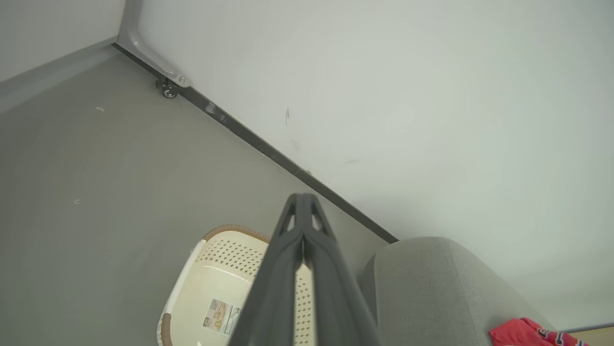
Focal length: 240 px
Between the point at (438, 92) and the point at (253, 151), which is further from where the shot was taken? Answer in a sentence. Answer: Of the point at (253, 151) and the point at (438, 92), the more remote from the camera is the point at (253, 151).
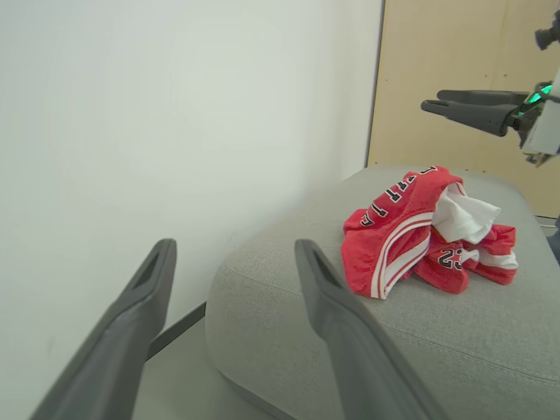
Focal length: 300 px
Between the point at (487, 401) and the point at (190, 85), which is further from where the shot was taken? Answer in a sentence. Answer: Of the point at (190, 85) and the point at (487, 401), the more remote from the camera is the point at (190, 85).
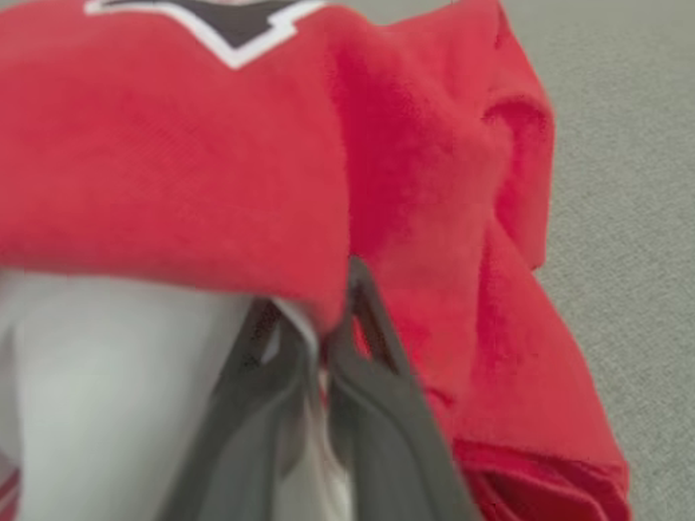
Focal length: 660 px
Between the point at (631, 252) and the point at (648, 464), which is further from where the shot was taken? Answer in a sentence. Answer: Of the point at (648, 464) and the point at (631, 252), the more remote from the camera is the point at (631, 252).
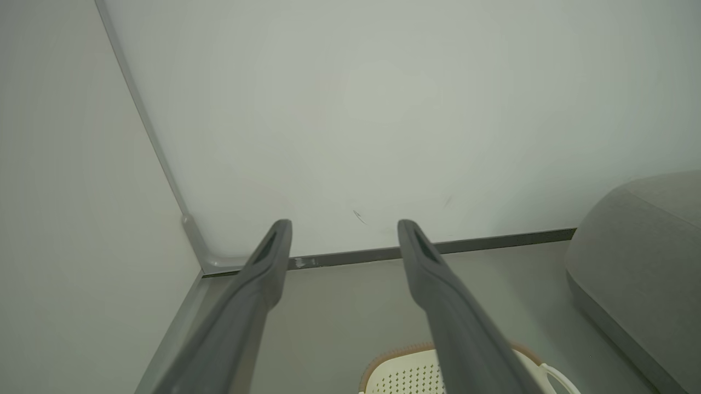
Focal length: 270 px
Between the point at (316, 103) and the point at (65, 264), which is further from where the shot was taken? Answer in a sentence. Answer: Of the point at (65, 264) and the point at (316, 103), the more remote from the camera is the point at (316, 103).
